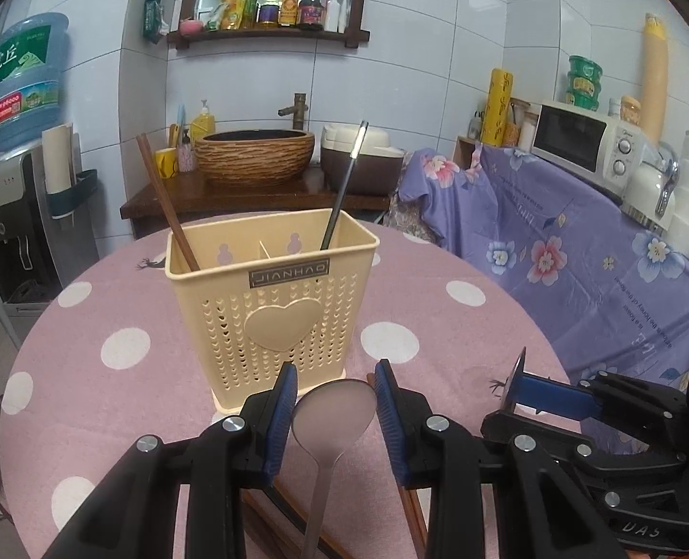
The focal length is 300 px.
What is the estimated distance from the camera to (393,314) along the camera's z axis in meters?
0.385

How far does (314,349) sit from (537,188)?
3.119 ft

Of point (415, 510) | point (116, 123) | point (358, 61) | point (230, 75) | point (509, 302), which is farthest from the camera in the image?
point (358, 61)

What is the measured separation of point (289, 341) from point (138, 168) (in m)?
0.920

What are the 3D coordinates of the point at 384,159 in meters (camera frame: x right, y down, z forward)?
(0.107, -0.319, 0.730)

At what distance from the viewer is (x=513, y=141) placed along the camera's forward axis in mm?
994

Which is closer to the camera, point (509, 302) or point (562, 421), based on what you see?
point (562, 421)

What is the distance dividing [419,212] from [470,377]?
24.95 inches

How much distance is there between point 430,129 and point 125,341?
4.422 feet

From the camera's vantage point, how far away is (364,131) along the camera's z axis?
0.241 m

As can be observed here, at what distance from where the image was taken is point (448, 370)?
0.310 meters

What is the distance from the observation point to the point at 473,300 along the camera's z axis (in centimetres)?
43.5

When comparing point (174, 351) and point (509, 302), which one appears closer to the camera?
point (174, 351)

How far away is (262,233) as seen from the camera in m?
0.229

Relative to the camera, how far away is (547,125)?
79.4 centimetres

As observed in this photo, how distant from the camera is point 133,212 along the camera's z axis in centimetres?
66.1

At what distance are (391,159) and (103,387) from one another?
780 mm

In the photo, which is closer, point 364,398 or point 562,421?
point 364,398

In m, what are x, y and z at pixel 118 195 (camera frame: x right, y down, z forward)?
(-0.684, -0.266, 0.676)

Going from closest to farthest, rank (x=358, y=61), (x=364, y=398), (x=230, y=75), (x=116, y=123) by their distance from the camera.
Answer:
(x=364, y=398) < (x=116, y=123) < (x=230, y=75) < (x=358, y=61)

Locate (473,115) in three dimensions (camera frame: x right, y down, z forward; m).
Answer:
(0.621, -0.794, 1.163)

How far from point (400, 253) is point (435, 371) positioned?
27.4 centimetres

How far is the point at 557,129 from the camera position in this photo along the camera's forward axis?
754 mm
